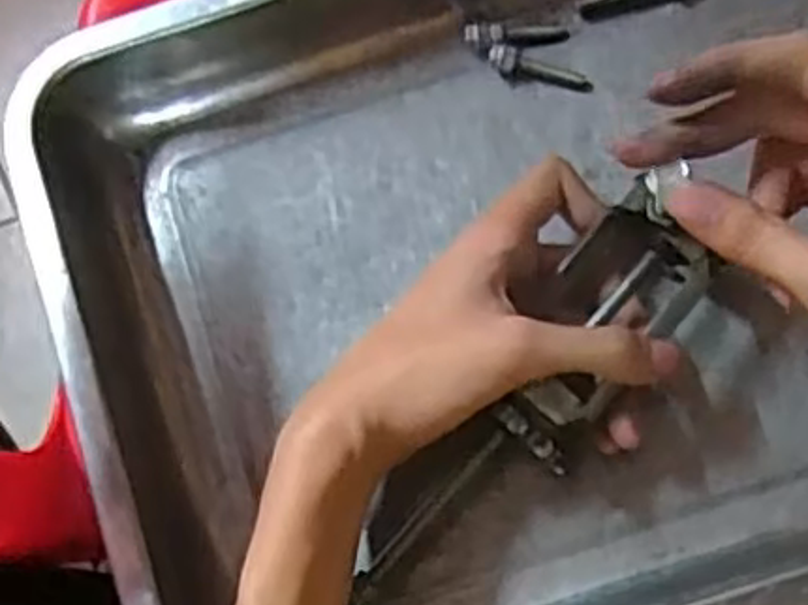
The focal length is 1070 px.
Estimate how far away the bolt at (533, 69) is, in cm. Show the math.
Endpoints: (486, 55), (592, 91)
Real size ≈ 4.6 cm
Size in the image = √((592 - 486)² + (91 - 55)²) = 112 px
Depth = focal length × real size / size in the image = 1070 × 4.6 / 112 = 43.9 cm
